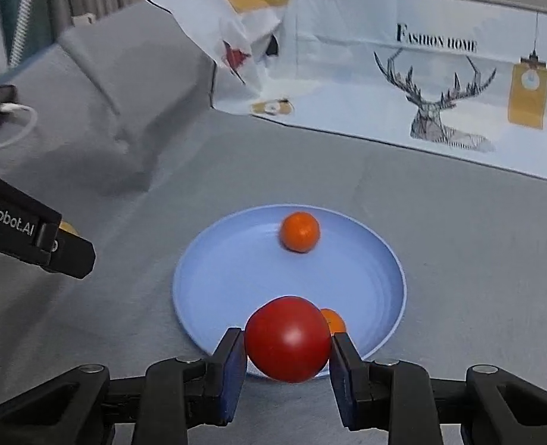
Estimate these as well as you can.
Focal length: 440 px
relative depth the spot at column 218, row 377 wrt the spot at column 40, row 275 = -10.5 in.
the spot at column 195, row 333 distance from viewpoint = 13.2 in.
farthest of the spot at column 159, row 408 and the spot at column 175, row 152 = The spot at column 175, row 152.
